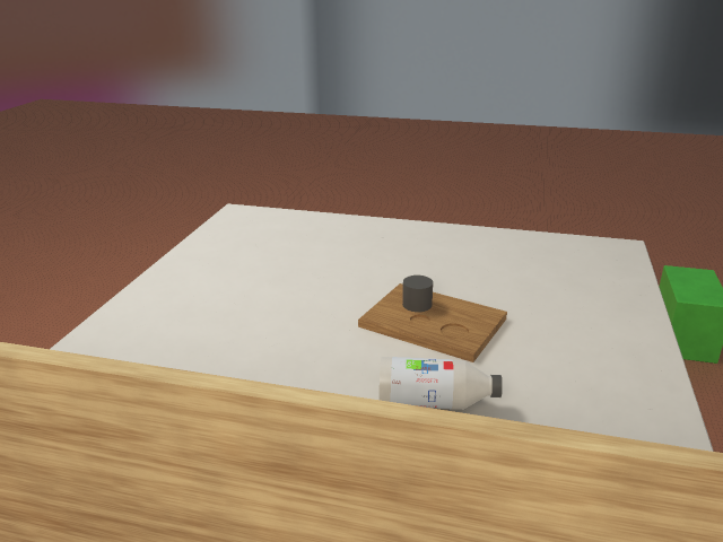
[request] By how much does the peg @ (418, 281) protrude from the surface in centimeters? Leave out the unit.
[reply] 4.4
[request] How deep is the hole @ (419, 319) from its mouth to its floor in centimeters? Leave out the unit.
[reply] 0.4
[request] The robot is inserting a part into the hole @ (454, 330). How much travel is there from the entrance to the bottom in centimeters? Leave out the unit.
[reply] 0.4
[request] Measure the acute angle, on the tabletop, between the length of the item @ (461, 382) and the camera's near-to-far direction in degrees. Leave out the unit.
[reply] 85
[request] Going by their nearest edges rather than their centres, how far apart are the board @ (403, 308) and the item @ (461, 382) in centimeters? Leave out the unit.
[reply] 7.3
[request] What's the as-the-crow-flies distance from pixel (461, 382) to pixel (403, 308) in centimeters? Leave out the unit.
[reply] 26.7
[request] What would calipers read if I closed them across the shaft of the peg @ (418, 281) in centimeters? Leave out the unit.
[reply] 5.0
